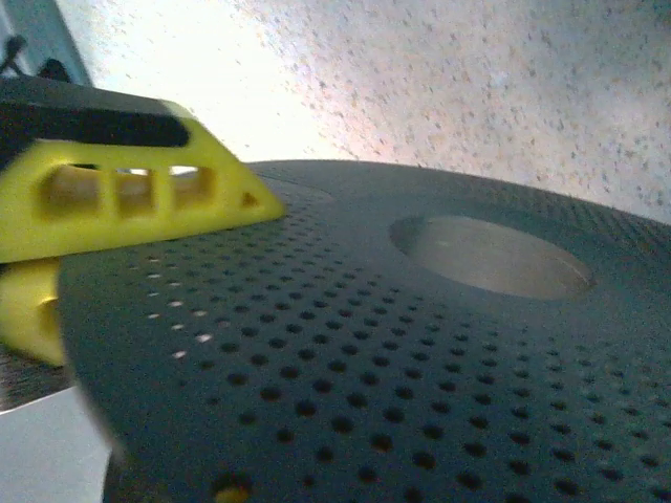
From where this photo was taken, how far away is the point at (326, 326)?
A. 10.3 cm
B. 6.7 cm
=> B.
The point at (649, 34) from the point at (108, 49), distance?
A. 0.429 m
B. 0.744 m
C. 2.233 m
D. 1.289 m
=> A.
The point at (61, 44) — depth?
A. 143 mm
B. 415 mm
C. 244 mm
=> B.
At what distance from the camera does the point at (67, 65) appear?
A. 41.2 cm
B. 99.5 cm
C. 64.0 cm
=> A.
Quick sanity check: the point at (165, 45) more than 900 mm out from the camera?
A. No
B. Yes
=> A.
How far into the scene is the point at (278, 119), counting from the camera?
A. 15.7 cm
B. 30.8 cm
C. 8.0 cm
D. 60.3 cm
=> B.
